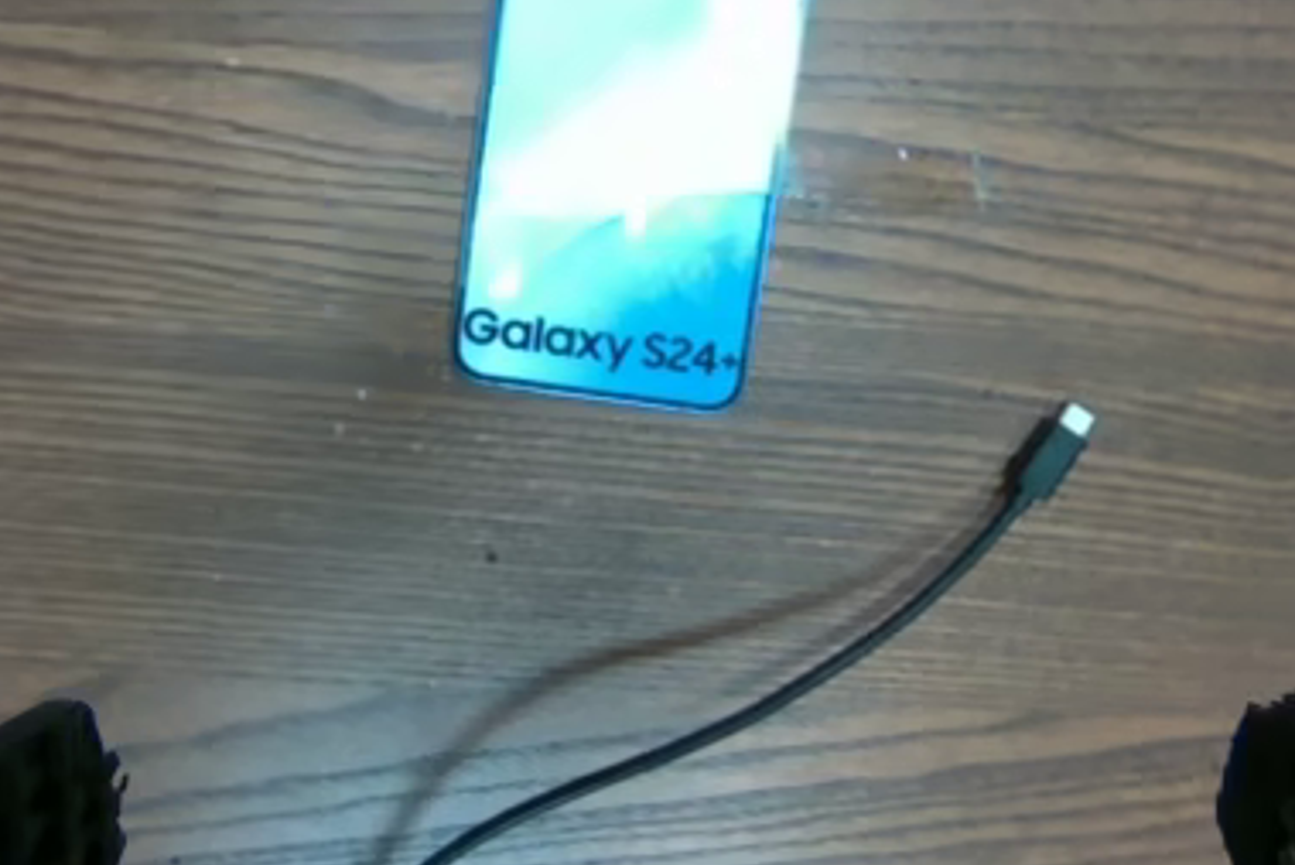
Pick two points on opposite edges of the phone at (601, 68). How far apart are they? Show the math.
Actual size ≈ 7.5 cm
Endpoints: (491, 53), (792, 96)
Apparent size = √((792 - 491)² + (96 - 53)²) = 304 px
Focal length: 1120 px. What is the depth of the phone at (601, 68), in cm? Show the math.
Distance = focal length · actual size / apparent size = 1120 · 7.5 / 304 = 27.6 cm
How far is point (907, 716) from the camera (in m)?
0.310
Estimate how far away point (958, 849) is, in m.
0.317
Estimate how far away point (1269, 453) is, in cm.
30.8
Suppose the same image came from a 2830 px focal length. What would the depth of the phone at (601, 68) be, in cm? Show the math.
Distance = focal length · actual size / apparent size = 2830 · 7.5 / 304 = 69.8 cm
